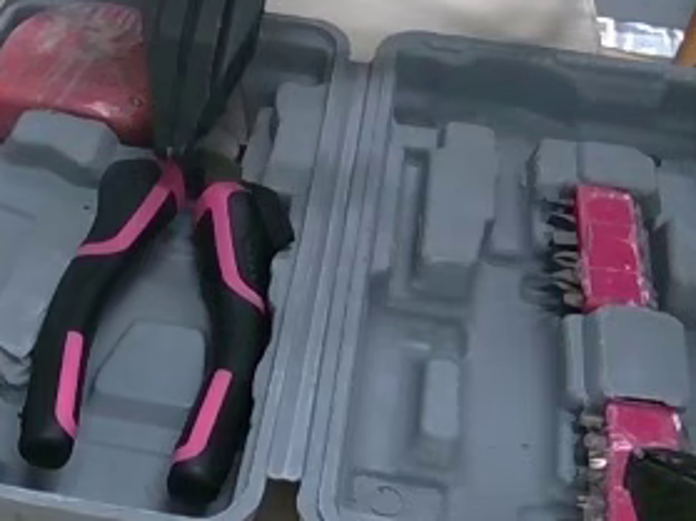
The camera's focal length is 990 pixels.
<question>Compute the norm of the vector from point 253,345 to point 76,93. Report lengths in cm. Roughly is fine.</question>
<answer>~11 cm</answer>
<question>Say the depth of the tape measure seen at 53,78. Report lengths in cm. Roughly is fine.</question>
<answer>~30 cm</answer>
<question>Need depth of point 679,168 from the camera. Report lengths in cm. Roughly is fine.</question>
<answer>~32 cm</answer>
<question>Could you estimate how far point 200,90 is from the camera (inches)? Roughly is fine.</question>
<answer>~10 in</answer>
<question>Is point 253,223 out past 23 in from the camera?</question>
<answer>no</answer>
